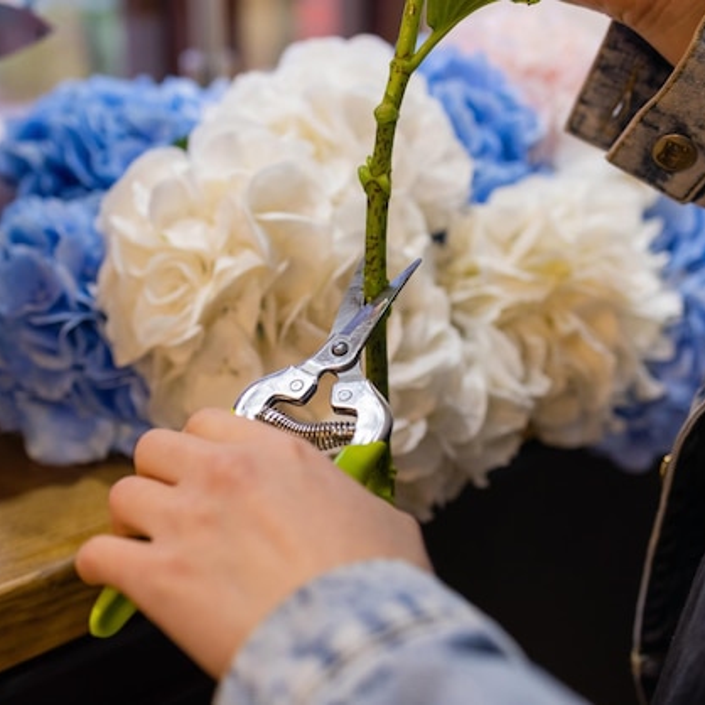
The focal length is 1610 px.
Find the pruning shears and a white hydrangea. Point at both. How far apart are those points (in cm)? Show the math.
Pruning shears: pixel (301, 392), depth ≈ 60.4 cm
White hydrangea: pixel (263, 223), depth ≈ 72.5 cm
Difference across the image ≈ 7.5 cm
Depth difference = 72.5 - 60.4 = 12.1 cm
Straight-line distance = √(difference across the image² + depth difference²) = √(7.5² + 12.1²) = 14.2 cm
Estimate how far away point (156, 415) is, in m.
0.767
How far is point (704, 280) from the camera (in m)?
0.866
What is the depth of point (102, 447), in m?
0.781
